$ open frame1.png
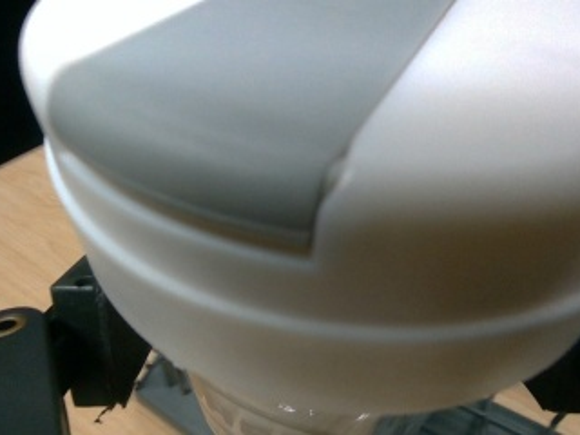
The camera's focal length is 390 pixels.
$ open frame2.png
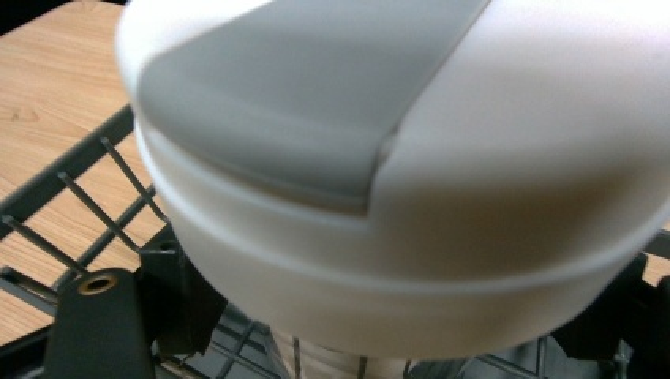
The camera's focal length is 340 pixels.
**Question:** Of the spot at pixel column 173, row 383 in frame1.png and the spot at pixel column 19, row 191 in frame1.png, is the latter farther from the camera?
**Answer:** yes

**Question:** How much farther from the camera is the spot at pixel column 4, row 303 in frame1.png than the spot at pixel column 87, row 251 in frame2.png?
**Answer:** 16.4 centimeters

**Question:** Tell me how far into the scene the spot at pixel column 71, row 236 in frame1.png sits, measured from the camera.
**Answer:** 36.9 centimeters

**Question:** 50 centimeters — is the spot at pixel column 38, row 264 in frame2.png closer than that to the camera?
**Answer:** yes

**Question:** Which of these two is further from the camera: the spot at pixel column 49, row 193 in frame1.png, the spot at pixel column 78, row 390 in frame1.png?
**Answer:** the spot at pixel column 49, row 193 in frame1.png

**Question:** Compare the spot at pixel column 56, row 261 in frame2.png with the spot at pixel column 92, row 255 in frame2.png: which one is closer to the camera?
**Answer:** the spot at pixel column 92, row 255 in frame2.png

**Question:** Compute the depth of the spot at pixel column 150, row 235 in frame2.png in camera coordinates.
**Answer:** 21.7 centimeters

